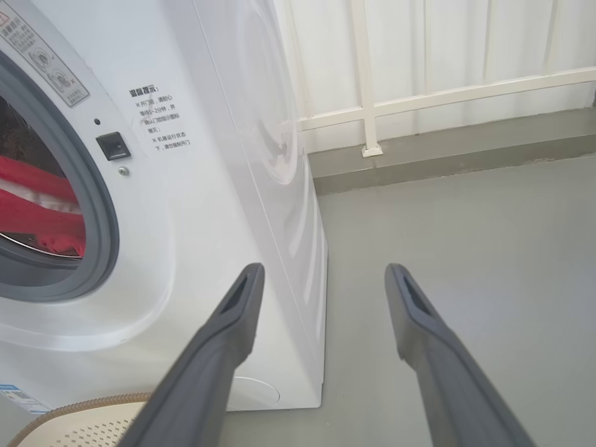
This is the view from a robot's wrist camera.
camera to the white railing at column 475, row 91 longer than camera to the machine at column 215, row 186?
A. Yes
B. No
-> A
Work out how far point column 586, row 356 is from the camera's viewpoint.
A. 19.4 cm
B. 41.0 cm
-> B
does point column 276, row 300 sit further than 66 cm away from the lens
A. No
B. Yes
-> A
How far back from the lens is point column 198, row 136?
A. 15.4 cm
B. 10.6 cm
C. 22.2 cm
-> C
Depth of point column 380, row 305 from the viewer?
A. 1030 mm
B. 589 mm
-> B
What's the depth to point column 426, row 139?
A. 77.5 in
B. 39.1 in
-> B
